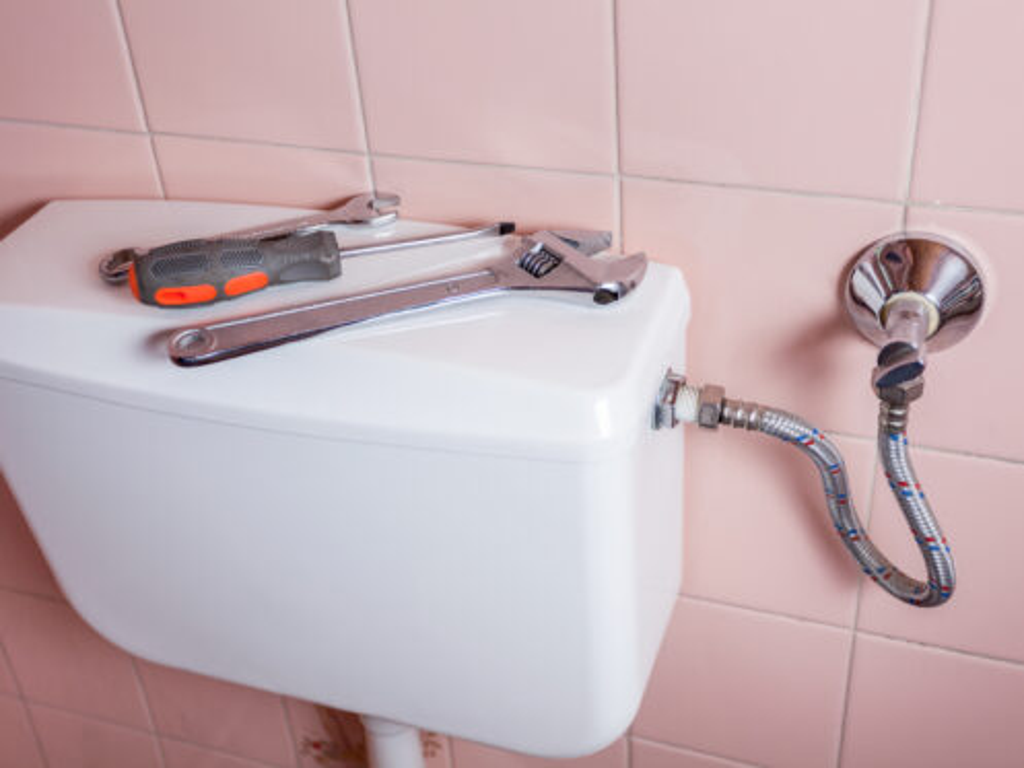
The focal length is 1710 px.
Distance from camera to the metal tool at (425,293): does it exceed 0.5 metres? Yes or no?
yes

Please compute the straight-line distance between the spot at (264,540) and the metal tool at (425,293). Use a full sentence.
distance from the spot at (264,540) to the metal tool at (425,293) is roughly 0.151 metres

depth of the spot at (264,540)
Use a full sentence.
Looking through the camera, the spot at (264,540) is about 0.850 metres away.

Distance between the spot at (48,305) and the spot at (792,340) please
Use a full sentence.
The spot at (48,305) and the spot at (792,340) are 0.373 metres apart.

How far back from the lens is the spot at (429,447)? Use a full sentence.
Along the camera's viewing axis, the spot at (429,447) is 0.776 metres out.

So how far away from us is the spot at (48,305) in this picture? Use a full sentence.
In this image, the depth of the spot at (48,305) is roughly 0.843 metres.

